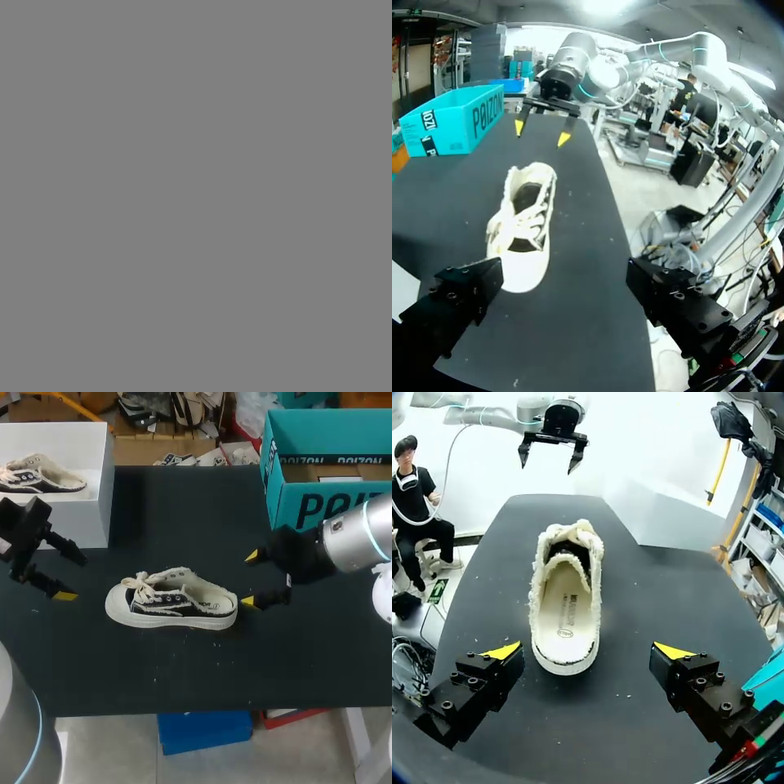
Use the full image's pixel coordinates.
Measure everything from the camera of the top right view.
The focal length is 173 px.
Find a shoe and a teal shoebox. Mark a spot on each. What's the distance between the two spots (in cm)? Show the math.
Shoe: at (522, 221), depth ≈ 23.4 cm
Teal shoebox: at (453, 119), depth ≈ 36.6 cm
Offset in the image plane ≈ 35.3 cm
Depth offset = 36.6 - 23.4 = 13.2 cm
Straight-line distance = √(offset in the image plane² + depth offset²) = √(35.3² + 13.2²) = 37.7 cm
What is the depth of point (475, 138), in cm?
48.0
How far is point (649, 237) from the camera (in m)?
0.986
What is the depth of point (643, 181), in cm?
186.9
